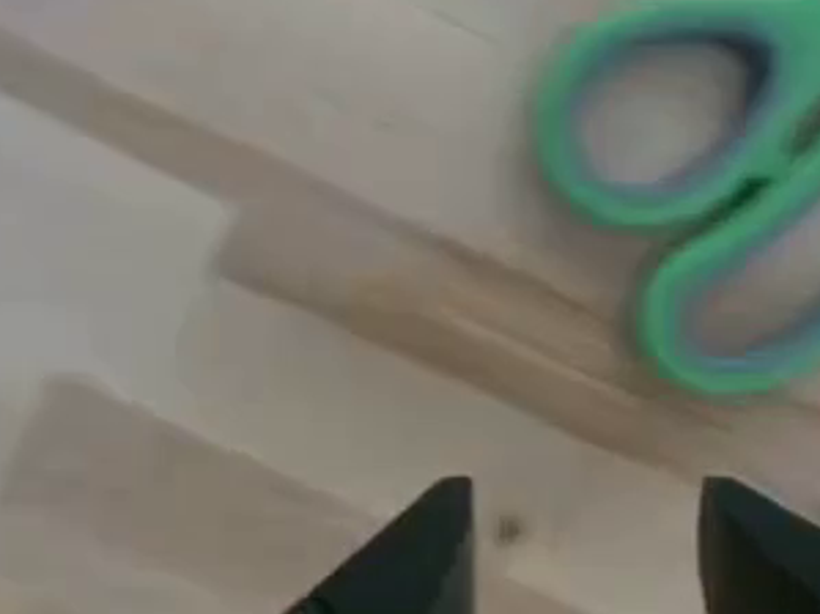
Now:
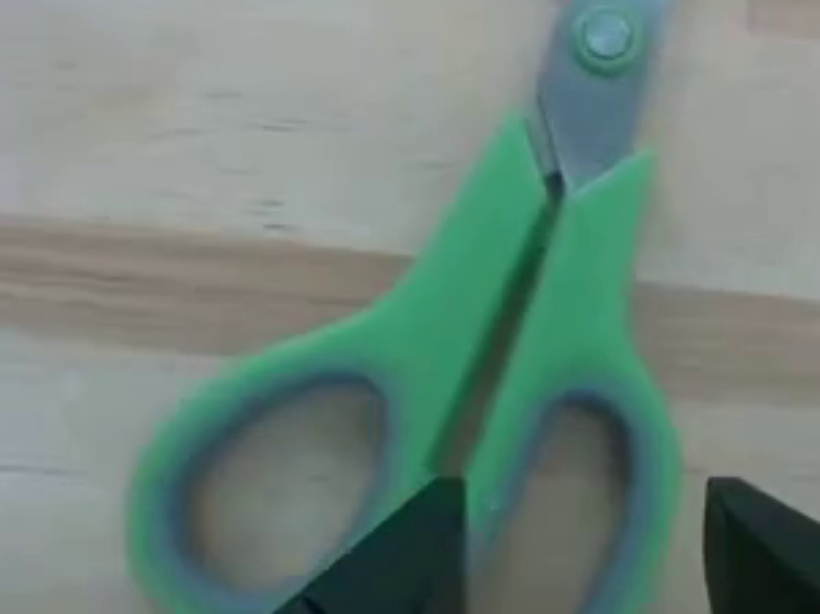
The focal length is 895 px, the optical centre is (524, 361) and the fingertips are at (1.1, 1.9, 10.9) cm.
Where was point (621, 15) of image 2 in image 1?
out of view
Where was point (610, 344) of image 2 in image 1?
out of view
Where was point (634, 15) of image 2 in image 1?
out of view
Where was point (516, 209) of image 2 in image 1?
out of view
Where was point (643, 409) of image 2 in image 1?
out of view
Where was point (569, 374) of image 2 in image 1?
out of view
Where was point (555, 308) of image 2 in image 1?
out of view
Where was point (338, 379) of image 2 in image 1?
[728, 42]
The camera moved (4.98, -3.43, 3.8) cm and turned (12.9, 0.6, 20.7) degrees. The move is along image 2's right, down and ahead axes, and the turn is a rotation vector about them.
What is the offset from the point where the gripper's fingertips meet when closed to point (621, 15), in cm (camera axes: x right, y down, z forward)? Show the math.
Match in image 1: out of view, so can't triangulate
Depth by eye ≈ 13.9 cm
Right of the camera = (x - centre x) * depth / focal length = (621 - 524) * 13.9 / 895 = 1.5 cm
Down from the camera = (y - centre y) * depth / focal length = (15 - 361) * 13.9 / 895 = -5.4 cm
From the fingertips = (right, down, depth) - fingertips = (1.5, -5.4, 13.9) - (1.1, 1.9, 10.9) = (0.4, -7.3, 3.0) cm
Would closing now pinch that exact spot? no
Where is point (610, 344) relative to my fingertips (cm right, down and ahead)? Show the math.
Match in image 1: out of view, so can't triangulate
Depth by eye ≈ 13.3 cm
Right of the camera = (x - centre x) * depth / focal length = (610 - 524) * 13.3 / 895 = 1.3 cm
Down from the camera = (y - centre y) * depth / focal length = (344 - 361) * 13.3 / 895 = -0.3 cm
From the fingertips = (right, down, depth) - fingertips = (1.3, -0.3, 13.3) - (1.1, 1.9, 10.9) = (0.2, -2.2, 2.4) cm
Would closing now pinch that exact spot? no
